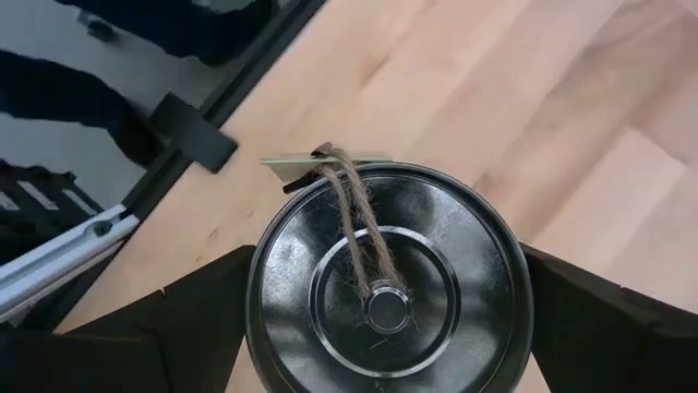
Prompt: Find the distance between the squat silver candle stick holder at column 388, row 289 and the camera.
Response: 8.9 cm

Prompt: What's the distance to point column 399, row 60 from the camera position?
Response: 23.1 cm

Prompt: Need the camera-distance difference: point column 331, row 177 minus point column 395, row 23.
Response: -13.7 cm

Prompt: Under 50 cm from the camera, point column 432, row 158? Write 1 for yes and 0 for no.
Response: 1

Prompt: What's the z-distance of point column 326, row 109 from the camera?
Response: 23.3 cm

